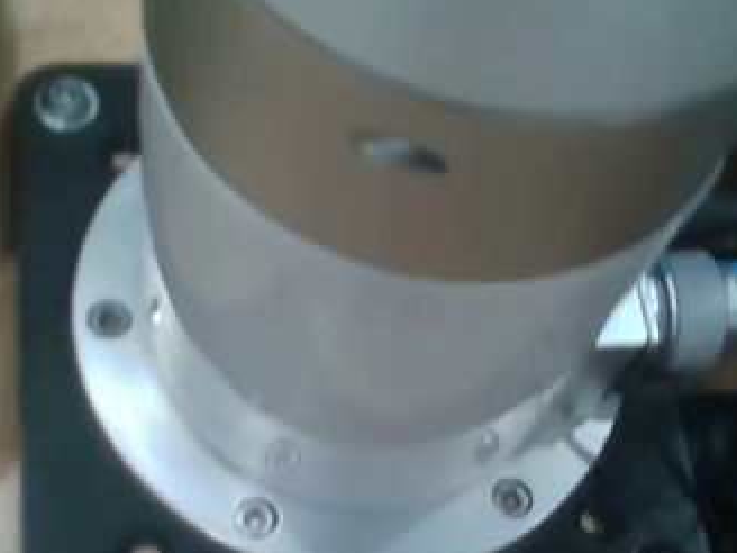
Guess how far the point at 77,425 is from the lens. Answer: 289 mm
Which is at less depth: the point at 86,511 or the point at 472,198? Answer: the point at 472,198
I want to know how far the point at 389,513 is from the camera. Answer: 278 mm
